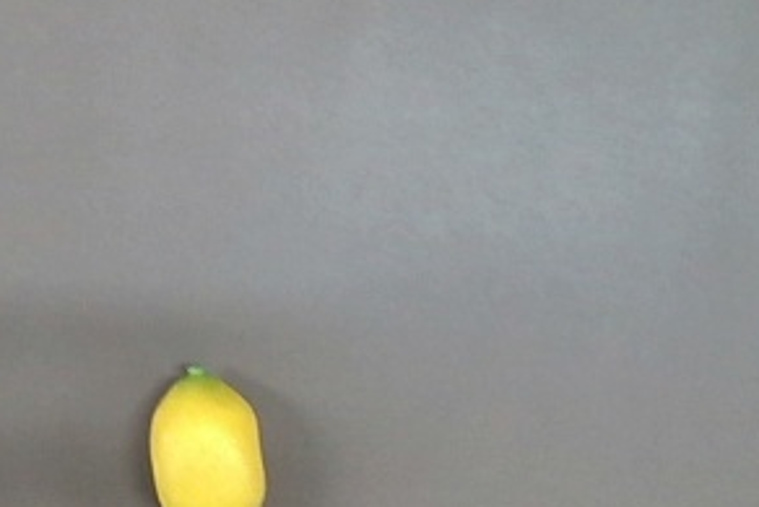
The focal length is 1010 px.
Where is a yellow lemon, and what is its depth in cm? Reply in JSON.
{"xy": [204, 425], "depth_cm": 51.4}
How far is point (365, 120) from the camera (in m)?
0.55
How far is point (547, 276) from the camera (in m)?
0.55
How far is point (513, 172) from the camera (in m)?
0.55
